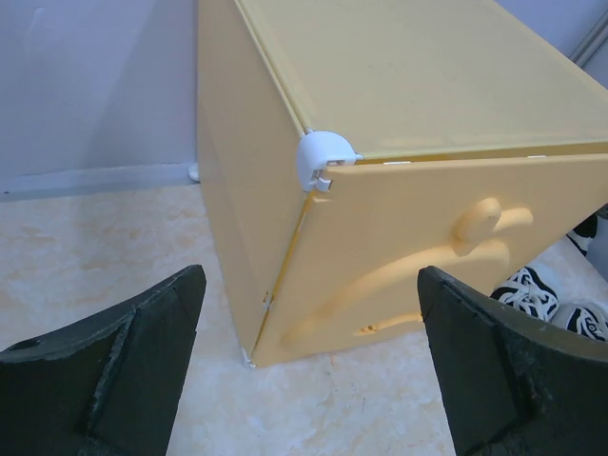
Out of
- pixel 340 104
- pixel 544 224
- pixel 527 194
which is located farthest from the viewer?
pixel 544 224

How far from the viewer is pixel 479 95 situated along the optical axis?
294mm

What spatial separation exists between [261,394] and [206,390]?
6.6cm

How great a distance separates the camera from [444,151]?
0.767ft

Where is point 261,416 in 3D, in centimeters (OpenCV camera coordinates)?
(-5.1, 22.7, 44.6)

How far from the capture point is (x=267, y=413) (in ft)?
1.472

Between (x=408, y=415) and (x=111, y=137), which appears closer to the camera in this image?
(x=408, y=415)

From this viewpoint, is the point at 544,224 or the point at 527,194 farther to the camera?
the point at 544,224

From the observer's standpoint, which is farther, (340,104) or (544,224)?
(544,224)

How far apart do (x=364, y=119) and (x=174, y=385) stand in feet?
0.596

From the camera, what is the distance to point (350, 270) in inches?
12.43

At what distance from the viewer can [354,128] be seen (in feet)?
0.731

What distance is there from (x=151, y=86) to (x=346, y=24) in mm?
314

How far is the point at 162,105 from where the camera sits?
0.542m

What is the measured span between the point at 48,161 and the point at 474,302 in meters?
0.628

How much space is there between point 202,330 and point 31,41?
39.6cm

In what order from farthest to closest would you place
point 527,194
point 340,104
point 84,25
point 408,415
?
1. point 408,415
2. point 84,25
3. point 527,194
4. point 340,104

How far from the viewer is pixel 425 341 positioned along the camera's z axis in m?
0.556

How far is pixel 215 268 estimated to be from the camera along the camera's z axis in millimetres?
554

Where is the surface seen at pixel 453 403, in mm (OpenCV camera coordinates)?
(45, 53, 111)

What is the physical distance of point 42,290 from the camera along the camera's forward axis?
479mm

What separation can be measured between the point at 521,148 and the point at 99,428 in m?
0.287

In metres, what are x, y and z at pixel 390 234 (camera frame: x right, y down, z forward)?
(0.066, 0.005, 0.283)
